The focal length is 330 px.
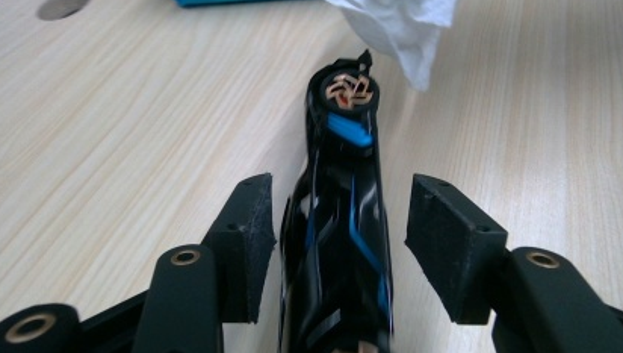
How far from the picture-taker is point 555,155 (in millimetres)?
168

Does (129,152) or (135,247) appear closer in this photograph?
(135,247)

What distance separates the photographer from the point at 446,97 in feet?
0.642

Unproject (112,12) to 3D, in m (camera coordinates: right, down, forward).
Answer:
(-0.174, -0.143, 0.287)

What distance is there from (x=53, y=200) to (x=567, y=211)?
0.891ft

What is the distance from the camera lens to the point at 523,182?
0.162 metres

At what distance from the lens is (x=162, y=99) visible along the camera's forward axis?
22.2cm

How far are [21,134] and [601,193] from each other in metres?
0.342

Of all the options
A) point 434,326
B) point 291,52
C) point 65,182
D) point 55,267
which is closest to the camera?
point 434,326

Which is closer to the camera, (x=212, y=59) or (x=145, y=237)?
(x=145, y=237)

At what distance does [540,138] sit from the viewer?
17.4 cm

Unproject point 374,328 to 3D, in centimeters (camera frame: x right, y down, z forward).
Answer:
(1.4, 3.3, 7.1)

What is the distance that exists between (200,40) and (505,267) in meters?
0.255

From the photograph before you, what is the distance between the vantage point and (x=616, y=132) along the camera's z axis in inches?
6.74

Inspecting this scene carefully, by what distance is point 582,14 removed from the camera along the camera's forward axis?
22.0 cm

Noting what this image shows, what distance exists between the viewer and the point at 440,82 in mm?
202

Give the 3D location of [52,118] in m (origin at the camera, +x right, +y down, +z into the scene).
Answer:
(-0.178, -0.039, 0.225)

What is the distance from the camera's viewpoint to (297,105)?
0.675ft

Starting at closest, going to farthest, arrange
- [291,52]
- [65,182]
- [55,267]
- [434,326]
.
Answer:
[434,326] → [55,267] → [65,182] → [291,52]

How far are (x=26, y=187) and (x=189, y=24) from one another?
162 millimetres

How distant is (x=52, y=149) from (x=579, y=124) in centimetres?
31.4

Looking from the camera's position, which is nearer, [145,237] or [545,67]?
[145,237]

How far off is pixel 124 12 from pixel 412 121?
265mm
